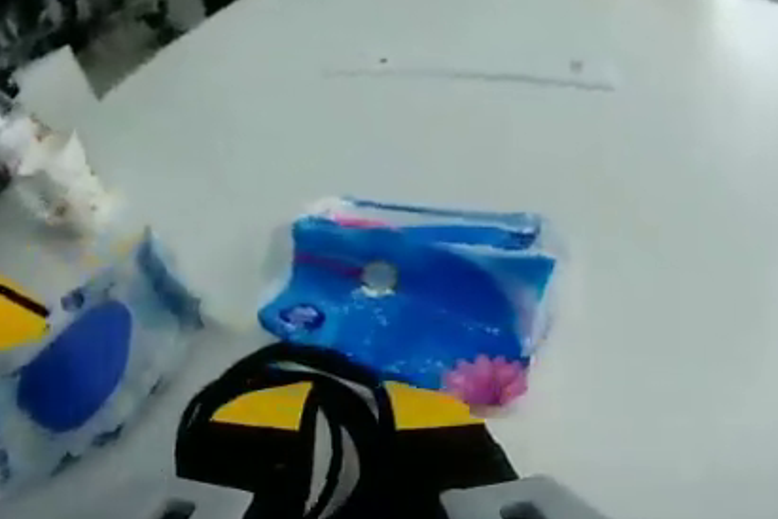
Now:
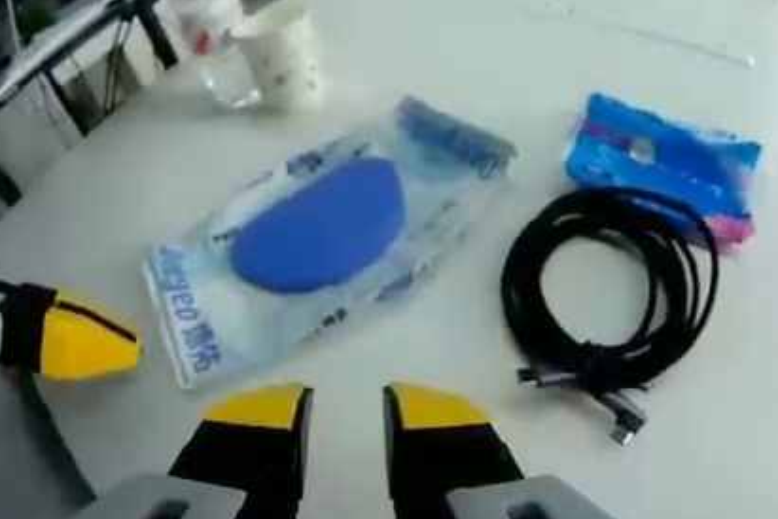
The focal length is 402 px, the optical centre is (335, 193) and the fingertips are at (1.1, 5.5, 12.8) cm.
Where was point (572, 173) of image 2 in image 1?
[268, 324]
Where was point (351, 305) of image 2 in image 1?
[80, 448]
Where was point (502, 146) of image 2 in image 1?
[191, 301]
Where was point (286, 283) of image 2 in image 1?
[48, 420]
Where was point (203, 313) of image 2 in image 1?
[2, 440]
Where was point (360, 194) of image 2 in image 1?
[97, 339]
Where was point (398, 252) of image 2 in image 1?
[114, 402]
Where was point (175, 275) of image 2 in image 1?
out of view
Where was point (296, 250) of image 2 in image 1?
[56, 391]
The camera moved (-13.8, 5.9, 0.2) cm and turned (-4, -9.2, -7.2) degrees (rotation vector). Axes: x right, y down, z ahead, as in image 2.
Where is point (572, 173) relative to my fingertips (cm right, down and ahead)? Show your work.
Match in image 1: (268, 324)
Lens distortion: too large to triangulate
Depth ~ 19.3 cm
Right of the camera ~ 13.0 cm
Down from the camera ~ -1.1 cm
Offset = (right, down, depth) - fingertips = (13.0, -1.1, 19.3) - (1.1, 5.5, 12.8) = (11.9, -6.6, 6.5) cm
Between the fingers? no
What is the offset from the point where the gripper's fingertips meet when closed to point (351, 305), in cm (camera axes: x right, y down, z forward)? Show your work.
Match in image 1: (80, 448)
Lens distortion: too large to triangulate
Depth ~ 18.1 cm
Right of the camera ~ 0.7 cm
Down from the camera ~ 5.2 cm
Offset = (right, down, depth) - fingertips = (0.7, 5.2, 18.1) - (1.1, 5.5, 12.8) = (-0.4, -0.3, 5.3) cm
Between the fingers? no
